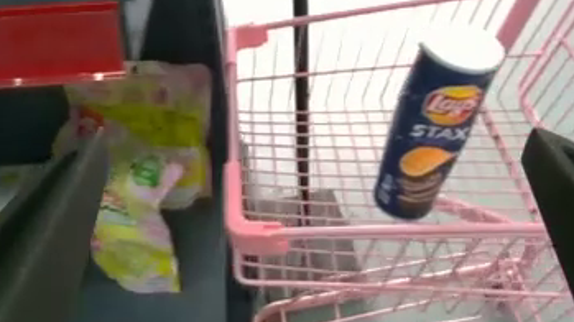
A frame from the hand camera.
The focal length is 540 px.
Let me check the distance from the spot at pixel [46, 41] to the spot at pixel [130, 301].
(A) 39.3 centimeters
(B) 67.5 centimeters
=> A
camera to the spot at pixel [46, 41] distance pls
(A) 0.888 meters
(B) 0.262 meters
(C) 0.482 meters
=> B
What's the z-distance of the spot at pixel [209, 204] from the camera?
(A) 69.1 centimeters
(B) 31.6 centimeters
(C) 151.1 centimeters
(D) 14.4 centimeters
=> A
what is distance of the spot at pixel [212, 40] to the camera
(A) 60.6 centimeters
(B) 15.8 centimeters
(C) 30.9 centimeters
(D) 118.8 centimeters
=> A
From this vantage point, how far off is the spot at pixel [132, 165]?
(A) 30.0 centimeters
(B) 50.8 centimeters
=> B
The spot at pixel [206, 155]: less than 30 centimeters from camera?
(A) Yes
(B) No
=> B
